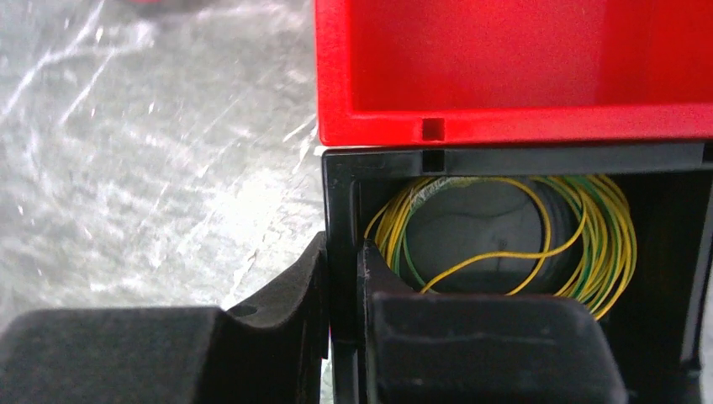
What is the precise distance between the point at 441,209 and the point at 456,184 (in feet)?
0.051

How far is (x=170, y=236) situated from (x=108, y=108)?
3.35 inches

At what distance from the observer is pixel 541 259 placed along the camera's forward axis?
0.629ft

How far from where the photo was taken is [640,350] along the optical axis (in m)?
0.176

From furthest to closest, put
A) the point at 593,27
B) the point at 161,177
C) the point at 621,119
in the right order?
the point at 161,177, the point at 593,27, the point at 621,119

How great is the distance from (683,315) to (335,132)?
0.166m

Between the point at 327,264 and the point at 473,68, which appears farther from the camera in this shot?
the point at 473,68

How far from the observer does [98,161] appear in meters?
0.225

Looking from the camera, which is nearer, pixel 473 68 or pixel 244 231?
pixel 473 68

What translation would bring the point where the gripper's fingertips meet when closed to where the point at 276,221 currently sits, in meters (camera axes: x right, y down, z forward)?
(-0.047, -0.006, 0.073)

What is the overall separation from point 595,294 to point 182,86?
9.89 inches

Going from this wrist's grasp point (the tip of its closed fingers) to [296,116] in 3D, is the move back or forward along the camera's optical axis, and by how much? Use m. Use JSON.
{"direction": "forward", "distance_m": 0.057}

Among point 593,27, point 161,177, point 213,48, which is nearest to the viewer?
point 593,27

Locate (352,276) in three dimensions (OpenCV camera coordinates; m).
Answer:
(-0.004, 0.027, 0.128)

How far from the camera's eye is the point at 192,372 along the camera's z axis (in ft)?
0.110

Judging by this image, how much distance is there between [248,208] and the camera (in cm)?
22.2

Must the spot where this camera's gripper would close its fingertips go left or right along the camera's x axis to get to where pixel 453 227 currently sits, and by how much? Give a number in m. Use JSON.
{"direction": "right", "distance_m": 0.054}

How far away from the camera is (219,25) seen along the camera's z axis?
200 millimetres

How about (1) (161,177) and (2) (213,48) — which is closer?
(2) (213,48)

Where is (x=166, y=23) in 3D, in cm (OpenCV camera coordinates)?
(-11.0, -9.9, 20.2)

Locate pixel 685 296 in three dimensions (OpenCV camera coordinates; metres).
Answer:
(0.136, 0.041, 0.152)

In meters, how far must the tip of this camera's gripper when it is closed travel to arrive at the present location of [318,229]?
0.074

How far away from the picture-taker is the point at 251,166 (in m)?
0.216

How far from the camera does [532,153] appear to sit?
0.373 feet

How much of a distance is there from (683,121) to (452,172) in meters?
0.067

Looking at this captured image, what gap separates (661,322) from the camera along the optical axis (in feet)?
0.540

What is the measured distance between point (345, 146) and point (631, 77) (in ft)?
0.509
